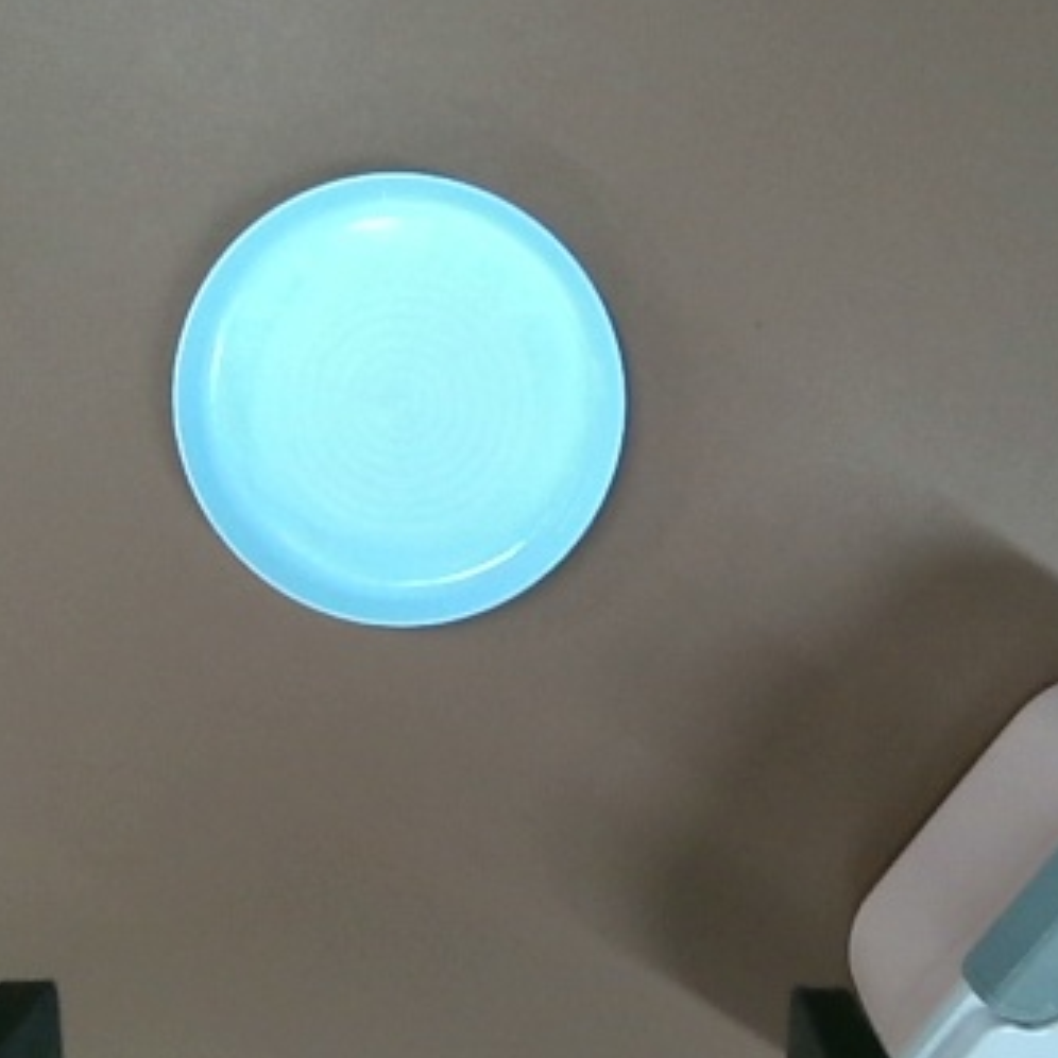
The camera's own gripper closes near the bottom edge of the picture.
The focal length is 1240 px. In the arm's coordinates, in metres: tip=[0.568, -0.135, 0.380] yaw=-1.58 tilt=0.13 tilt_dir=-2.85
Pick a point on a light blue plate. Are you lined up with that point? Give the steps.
Light blue plate: pixel (403, 374)
Spot straight below the gripper: (443, 548)
Error right in the image ≈ -0.015 m
Error up in the image ≈ 0.075 m
Image right, in the arm's axes = (cos(yaw), sin(yaw)) = (cos(-1.58), sin(-1.58)) = (-0.009, -1.000)
Image up, in the arm's axes = (-sin(yaw), cos(yaw)) = (1.000, -0.009)
Move = error right · image right + error up · image up = -0.015 · (-0.009, -1.000) + 0.075 · (1.000, -0.009) = (0.075, 0.014) m
Target = tip + move = (0.568, -0.135) + (0.075, 0.014) = (0.643, -0.121) m
Distance to move = √(0.075² + 0.014²) = 0.076 m
Lined up (within 0.02 m)? 0.076 ≥ 0.02, so no
